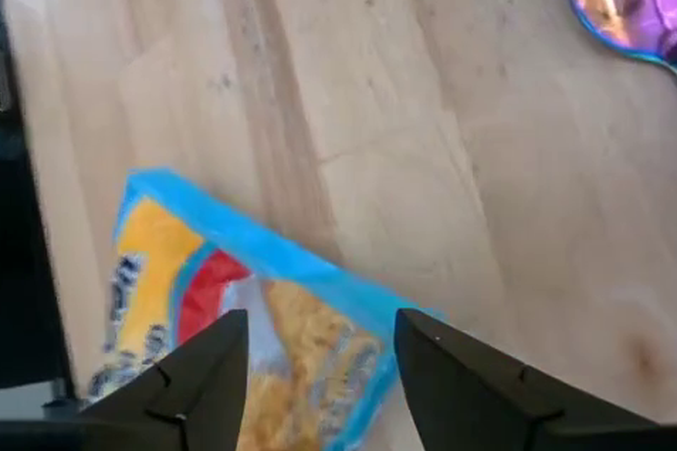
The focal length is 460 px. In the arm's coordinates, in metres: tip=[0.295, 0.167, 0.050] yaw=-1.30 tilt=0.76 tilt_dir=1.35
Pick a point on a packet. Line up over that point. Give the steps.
Packet: at (206, 265)
Spot straight below the gripper: (357, 316)
Offset right in the picture ≈ -0.053 m
Offset up in the picture ≈ 0.012 m
Picture right, in the arm's axes = (cos(yaw), sin(yaw)) = (cos(-1.30), sin(-1.30)) = (0.267, -0.964)
Picture up, in the arm's axes = (-sin(yaw), cos(yaw)) = (0.964, 0.267)
Move = offset right × picture right + offset up × picture up = -0.053 × (0.267, -0.964) + 0.012 × (0.964, 0.267) = (-0.003, 0.054) m
New position = tip + move = (0.295, 0.167) + (-0.003, 0.054) = (0.292, 0.221) m
Distance to move = √((-0.003)² + 0.054²) = 0.054 m
Lined up to begin with (within 0.02 m)? 0.054 ≥ 0.02, so no
